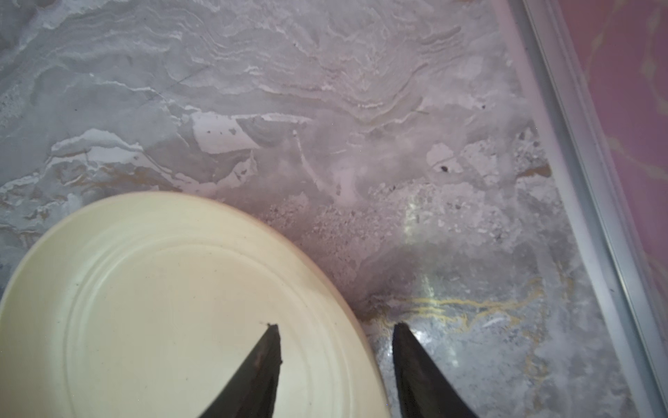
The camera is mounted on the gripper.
Question: What is the distance between the camera and the point at (220, 308)?
Answer: Estimated at 129mm.

Question: Farther one, the point at (173, 301) or the point at (517, 156)?
Answer: Probably the point at (173, 301).

Question: How much distance separates the camera from the point at (297, 322)?
Answer: About 123mm.

Question: How far apart, point to point, are the point at (173, 301) and the point at (367, 70)?
Answer: Looks like 156mm.

